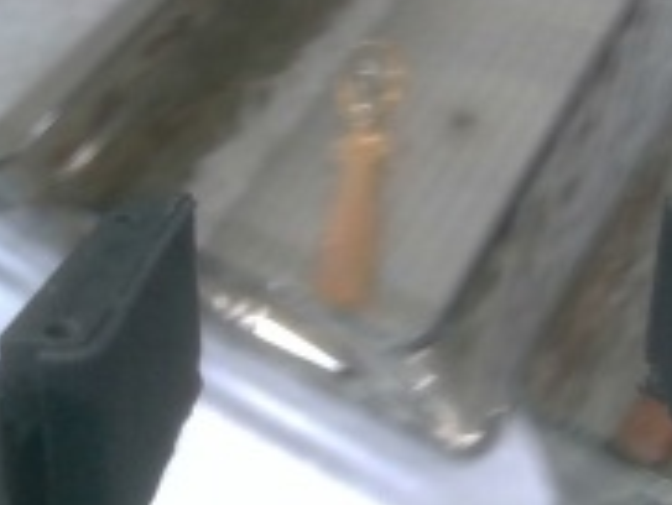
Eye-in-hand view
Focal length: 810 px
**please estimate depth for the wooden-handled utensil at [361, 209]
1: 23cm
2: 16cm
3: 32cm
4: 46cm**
3

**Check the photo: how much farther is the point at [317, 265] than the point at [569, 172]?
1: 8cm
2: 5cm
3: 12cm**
1

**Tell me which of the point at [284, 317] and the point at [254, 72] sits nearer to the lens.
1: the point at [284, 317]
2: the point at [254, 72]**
1

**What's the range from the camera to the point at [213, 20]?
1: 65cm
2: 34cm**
2

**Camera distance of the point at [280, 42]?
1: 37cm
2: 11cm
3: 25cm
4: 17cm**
1

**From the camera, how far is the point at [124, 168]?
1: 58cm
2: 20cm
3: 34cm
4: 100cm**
3

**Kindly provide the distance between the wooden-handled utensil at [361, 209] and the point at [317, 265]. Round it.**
3cm.

